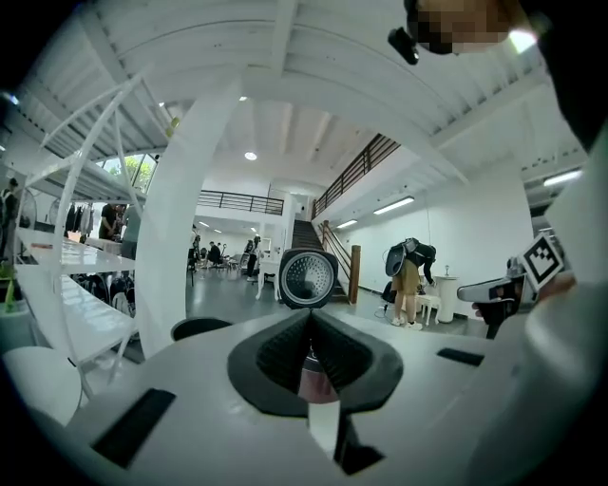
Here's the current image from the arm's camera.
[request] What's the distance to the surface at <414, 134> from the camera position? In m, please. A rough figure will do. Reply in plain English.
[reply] In this image, the depth of the surface at <414, 134> is roughly 1.20 meters.
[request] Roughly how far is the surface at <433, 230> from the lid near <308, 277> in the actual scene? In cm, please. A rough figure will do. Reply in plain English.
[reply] From the surface at <433, 230> to the lid near <308, 277> it is 314 centimeters.
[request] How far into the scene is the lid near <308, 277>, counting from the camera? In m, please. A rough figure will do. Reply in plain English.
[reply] The distance between the lens and the lid near <308, 277> is 0.61 meters.
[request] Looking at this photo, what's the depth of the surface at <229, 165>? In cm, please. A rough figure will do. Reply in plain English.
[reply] The camera sees the surface at <229, 165> at a depth of 546 centimeters.
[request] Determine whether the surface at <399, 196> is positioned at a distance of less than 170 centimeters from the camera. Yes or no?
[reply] No
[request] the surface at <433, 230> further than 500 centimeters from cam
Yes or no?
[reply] No
